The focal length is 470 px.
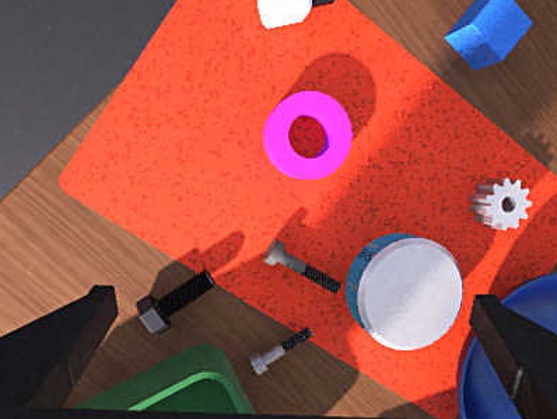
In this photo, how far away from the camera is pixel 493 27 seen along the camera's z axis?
1.088 feet

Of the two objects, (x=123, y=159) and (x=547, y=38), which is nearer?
(x=123, y=159)

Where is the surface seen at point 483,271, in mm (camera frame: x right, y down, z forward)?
(171, 51, 387)

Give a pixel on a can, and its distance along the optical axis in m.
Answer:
[405,290], 0.336 m

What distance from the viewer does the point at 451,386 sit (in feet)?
1.282

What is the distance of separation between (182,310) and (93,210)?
0.095 meters

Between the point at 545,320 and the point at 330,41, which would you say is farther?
the point at 545,320

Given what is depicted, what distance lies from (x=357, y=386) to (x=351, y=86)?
236 mm

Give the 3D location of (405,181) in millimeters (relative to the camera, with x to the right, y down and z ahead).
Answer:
(99, -22, 367)

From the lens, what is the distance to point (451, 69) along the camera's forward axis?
0.367 metres

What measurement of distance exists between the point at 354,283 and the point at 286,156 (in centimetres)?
10.6

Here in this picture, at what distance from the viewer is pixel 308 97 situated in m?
0.327

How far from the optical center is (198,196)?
337 millimetres

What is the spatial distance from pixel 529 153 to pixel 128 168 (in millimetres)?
318

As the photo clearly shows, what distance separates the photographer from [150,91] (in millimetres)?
325

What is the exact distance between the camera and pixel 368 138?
35.8cm

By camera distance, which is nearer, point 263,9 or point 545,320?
point 263,9

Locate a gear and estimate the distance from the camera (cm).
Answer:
(491, 201), 35.7 cm

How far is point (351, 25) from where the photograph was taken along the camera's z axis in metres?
0.348

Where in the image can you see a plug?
(288, 0)

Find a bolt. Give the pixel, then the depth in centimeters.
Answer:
(298,266), 34.1 centimeters

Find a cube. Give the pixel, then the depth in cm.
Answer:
(489, 30), 33.1 cm
